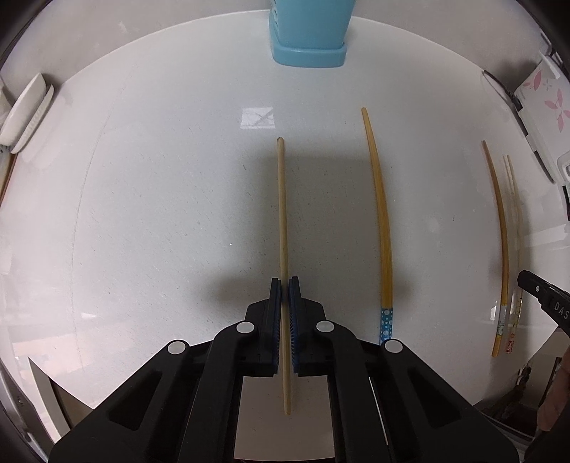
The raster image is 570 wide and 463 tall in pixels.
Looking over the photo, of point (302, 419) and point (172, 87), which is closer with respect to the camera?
point (302, 419)

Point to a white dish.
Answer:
(25, 110)

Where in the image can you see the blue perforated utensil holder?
(307, 32)

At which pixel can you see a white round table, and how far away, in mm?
[142, 213], 141 mm

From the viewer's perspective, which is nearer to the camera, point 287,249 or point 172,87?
point 287,249

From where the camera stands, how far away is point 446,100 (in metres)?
0.173

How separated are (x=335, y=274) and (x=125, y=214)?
0.163 meters

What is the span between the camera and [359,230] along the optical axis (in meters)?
0.140

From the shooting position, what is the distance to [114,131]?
0.158 m

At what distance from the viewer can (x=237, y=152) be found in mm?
150

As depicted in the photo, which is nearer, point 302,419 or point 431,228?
point 302,419

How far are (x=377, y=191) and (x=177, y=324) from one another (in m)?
0.167

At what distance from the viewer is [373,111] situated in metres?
0.161

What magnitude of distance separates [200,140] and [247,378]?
17.8 centimetres

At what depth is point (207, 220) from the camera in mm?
140

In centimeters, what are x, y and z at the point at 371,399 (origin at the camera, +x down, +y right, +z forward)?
(4.4, 2.4, 4.3)

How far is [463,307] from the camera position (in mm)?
128

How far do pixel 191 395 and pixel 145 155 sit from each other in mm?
177

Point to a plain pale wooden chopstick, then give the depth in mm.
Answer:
(281, 213), 141 mm

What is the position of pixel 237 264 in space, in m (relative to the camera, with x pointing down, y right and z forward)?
(0.018, -0.028, 0.135)

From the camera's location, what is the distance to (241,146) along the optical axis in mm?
152
